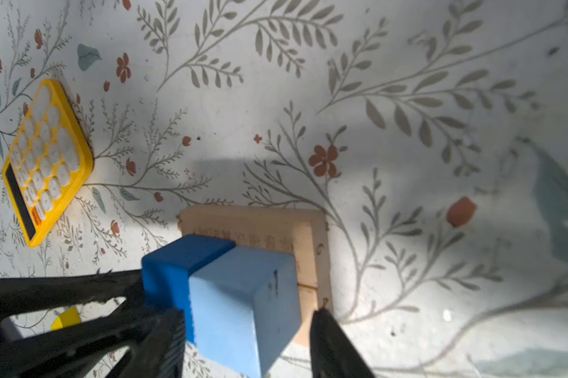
Input: Current distance from fingertips to the blue cube located at x=175, y=261 (mm)? Reply in plain English.
Output: The distance from the fingertips to the blue cube located at x=175, y=261 is 41mm.
Input: In this wrist-cam shot, is the yellow calculator right of the fingers?
Output: No
Input: Quick check: fingertips to the light-blue cube located at x=243, y=290, along the approach axis, how far (mm)? Reply in plain English.
Output: The forward offset of the light-blue cube located at x=243, y=290 from the gripper's fingertips along the gripper's pointing direction is 7mm.
Input: Along the gripper frame's vertical axis, how far is the light-blue cube located at x=243, y=290 from where the gripper points (mm)? Reply in plain English.
Output: Seen from the wrist camera, the light-blue cube located at x=243, y=290 sits off the gripper axis vertically, at 5mm up.
Input: fingertips to the yellow calculator, forward component along the gripper's pointing direction only (mm)? Reply in plain English.
Output: The approach-axis offset between the TCP and the yellow calculator is 157mm.
